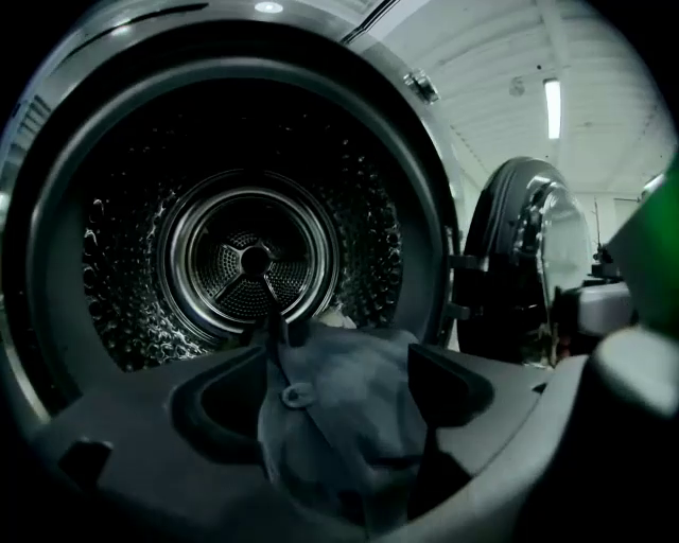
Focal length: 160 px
### Report the depth value at the surface at (290, 274).
21.5 inches

### Please report the distance between the lens and the steel drum located at (249, 261).
18.5 inches

### Depth to the surface at (279, 257), please.
20.5 inches

### Is the gap between the camera and the surface at (335, 295) smaller than 40 inches?
Yes

### Need depth of the surface at (410, 171) from the camera.
5.7 inches

